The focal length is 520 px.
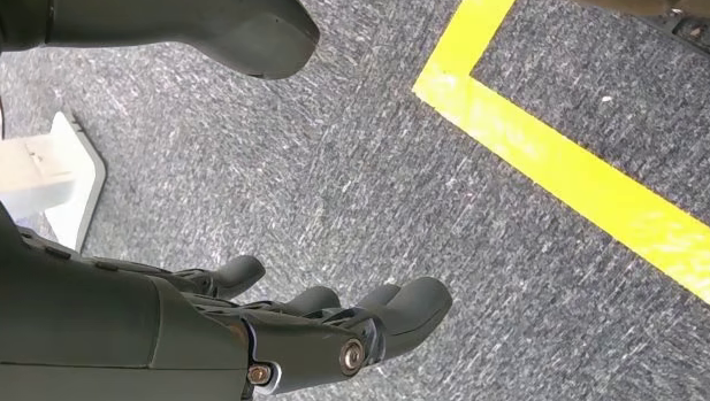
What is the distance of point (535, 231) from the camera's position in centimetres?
63.0

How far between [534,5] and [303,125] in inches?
15.10

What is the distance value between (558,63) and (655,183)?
0.16 m

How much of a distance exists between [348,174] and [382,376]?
1.008 feet

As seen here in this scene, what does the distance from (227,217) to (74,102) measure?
2.160 ft

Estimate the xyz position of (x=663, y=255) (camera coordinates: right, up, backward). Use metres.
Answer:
(0.312, -0.055, -0.553)

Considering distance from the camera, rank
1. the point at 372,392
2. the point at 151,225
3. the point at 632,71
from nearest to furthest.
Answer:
the point at 632,71 < the point at 372,392 < the point at 151,225

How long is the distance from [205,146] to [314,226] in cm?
30.5

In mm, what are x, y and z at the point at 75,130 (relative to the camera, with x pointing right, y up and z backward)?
(-703, 176, -1230)

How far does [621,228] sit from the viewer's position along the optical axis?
573 millimetres

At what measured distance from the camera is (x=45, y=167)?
1.18m

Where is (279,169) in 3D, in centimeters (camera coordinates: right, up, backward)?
(-13.0, 5.3, -86.8)

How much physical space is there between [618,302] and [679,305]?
5.5 centimetres

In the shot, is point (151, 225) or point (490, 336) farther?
point (151, 225)

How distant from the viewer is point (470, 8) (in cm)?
64.6

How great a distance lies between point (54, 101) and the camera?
1.35 m

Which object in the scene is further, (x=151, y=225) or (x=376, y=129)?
(x=151, y=225)

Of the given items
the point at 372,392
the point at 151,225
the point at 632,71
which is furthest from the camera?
the point at 151,225

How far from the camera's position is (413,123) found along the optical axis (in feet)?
2.33

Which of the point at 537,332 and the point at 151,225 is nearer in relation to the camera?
the point at 537,332

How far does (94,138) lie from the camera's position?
123.3 centimetres

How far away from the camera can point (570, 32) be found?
0.58 metres

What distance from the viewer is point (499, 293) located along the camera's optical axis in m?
0.67
